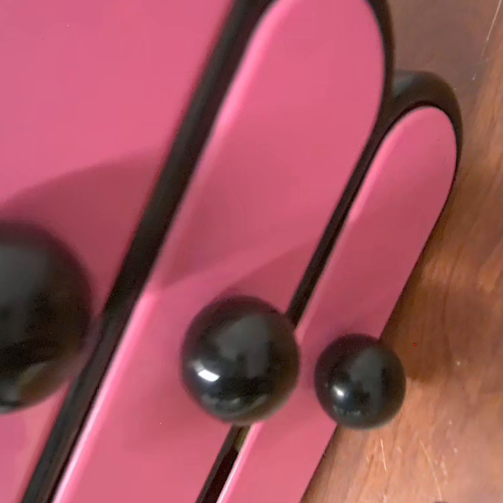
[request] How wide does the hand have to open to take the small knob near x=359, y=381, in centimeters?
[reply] 2.9
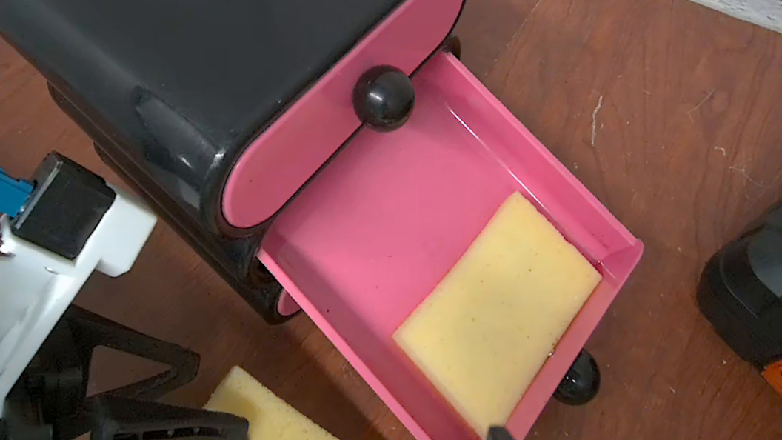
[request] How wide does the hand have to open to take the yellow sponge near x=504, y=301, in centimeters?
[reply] 7.0
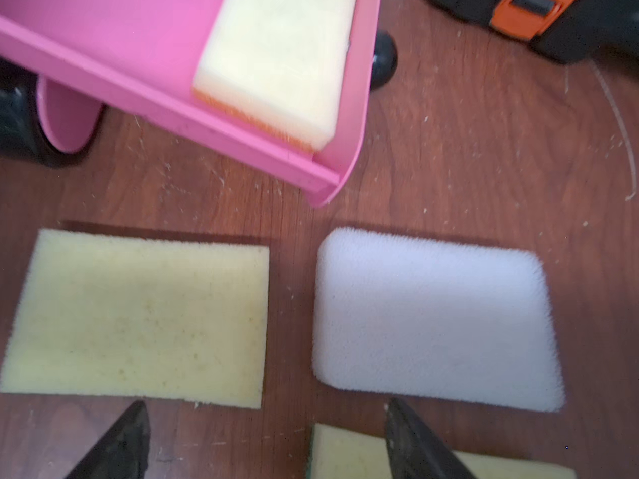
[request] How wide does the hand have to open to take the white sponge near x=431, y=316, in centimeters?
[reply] 7.6
